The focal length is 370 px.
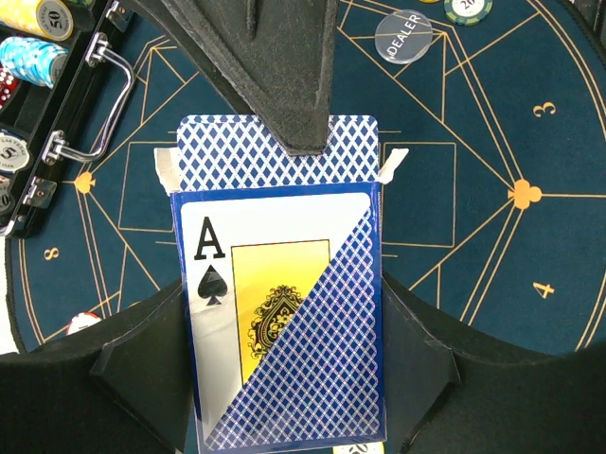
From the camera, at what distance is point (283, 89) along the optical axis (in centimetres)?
10.3

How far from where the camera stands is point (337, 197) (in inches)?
4.60

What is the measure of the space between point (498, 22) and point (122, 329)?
37.6cm

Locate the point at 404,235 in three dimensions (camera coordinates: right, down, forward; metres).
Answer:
(0.083, 0.003, 0.311)

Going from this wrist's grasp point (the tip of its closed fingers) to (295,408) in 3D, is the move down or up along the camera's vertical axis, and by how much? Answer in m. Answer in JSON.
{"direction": "down", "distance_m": 0.038}

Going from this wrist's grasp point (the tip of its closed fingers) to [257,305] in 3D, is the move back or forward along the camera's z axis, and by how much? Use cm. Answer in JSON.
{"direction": "back", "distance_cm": 3.4}

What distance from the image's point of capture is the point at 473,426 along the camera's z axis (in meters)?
0.062

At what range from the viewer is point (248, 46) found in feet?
0.324

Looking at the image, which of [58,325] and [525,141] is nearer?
[525,141]

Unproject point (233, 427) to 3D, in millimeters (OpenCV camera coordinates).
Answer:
(-23, 62, 117)

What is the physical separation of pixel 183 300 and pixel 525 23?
0.364 meters

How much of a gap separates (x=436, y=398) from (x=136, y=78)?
1.363 ft

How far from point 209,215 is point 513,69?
1.038 ft

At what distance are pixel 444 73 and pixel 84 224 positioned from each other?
37.2 cm

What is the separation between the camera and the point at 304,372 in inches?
4.68

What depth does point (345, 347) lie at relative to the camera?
120 millimetres

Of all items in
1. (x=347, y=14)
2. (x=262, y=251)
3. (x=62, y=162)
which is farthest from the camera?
(x=62, y=162)

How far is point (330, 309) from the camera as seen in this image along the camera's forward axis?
0.390ft

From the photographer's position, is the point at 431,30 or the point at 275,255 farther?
the point at 431,30

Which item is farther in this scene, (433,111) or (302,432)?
(433,111)

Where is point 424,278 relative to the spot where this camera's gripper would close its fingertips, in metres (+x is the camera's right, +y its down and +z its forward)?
(0.104, 0.020, 0.155)

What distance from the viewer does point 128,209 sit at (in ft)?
1.193

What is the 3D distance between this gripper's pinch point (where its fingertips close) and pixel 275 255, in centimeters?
3.6

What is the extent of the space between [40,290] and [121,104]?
206mm

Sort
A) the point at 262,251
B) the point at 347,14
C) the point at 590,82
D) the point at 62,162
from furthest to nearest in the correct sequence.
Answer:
the point at 62,162
the point at 347,14
the point at 590,82
the point at 262,251

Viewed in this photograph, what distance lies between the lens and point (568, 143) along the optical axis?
0.297 meters

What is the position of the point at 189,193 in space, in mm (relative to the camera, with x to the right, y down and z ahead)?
(-35, -11, 111)
